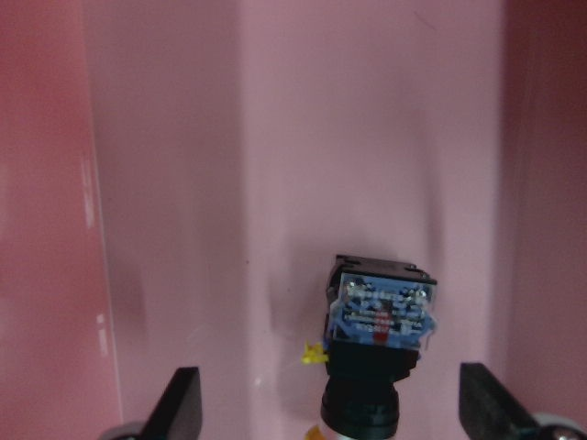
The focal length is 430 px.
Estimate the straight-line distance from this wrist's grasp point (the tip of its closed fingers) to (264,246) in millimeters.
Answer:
55

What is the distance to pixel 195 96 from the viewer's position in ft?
0.533

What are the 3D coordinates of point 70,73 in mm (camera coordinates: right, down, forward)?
(-83, -55, 157)

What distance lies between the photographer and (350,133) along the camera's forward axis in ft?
0.536

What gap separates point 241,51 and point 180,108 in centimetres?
3.2

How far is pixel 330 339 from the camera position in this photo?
149 millimetres

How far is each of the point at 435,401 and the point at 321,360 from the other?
0.062 m

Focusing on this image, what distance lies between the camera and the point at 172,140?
0.542 ft

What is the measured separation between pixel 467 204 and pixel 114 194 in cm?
13.9

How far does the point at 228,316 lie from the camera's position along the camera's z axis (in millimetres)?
177

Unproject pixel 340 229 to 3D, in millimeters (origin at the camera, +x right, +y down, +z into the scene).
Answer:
(18, 3, 170)

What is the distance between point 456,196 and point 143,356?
0.144 meters

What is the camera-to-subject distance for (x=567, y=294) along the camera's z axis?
0.172 meters

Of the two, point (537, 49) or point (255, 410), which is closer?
point (537, 49)

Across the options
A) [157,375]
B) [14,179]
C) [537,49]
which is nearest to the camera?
[14,179]

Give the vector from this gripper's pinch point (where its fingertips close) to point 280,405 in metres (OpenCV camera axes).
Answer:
(-0.018, 0.021, 0.023)

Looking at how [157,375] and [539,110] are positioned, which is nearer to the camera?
[539,110]

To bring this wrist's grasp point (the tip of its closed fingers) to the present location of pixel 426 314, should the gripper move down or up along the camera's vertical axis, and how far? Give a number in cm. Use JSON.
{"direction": "up", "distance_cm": 2.6}

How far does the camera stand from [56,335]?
0.489ft

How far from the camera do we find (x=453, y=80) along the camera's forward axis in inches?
6.26

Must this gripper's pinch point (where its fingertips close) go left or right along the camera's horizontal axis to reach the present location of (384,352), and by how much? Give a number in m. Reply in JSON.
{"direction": "right", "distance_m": 0.019}

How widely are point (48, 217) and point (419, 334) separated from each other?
0.133m

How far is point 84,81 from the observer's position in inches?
6.35

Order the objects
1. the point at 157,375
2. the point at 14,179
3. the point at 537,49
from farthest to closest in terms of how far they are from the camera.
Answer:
the point at 157,375 > the point at 537,49 > the point at 14,179

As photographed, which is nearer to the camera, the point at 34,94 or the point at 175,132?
the point at 34,94

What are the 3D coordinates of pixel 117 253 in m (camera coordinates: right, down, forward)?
(-0.072, 0.013, 0.173)

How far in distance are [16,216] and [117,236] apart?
0.044 metres
